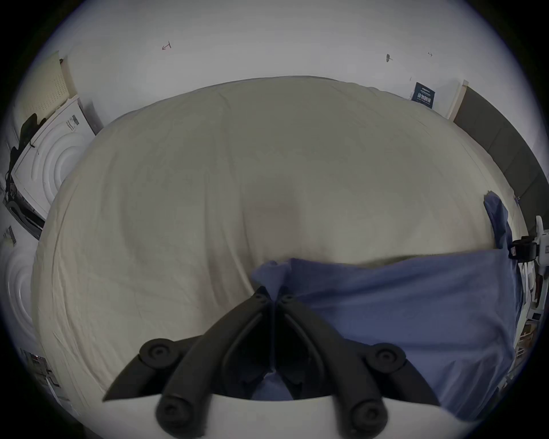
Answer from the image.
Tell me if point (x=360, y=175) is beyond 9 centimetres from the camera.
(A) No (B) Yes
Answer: B
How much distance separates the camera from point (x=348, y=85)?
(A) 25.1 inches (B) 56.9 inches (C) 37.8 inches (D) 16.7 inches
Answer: D
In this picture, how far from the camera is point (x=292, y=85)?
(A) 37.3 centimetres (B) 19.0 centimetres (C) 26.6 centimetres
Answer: A
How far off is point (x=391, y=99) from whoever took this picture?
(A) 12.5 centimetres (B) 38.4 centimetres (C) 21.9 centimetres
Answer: B
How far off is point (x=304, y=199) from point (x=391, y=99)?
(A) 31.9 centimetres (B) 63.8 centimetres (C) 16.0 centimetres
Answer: B
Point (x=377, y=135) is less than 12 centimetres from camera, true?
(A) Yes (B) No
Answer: B
